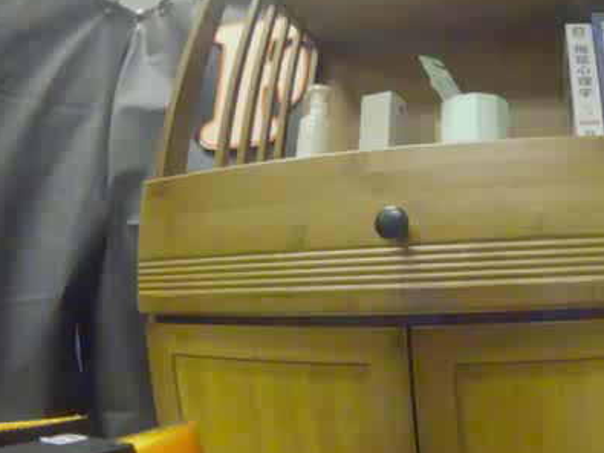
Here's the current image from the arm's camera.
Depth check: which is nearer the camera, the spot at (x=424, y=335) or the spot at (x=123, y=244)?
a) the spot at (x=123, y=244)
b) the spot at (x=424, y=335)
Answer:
b
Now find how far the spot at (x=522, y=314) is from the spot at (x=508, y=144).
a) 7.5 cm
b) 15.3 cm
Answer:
b
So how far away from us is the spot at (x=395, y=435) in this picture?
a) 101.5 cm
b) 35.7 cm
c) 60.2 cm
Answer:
b
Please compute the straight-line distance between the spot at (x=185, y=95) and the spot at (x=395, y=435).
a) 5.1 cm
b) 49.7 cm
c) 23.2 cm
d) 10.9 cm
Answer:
b
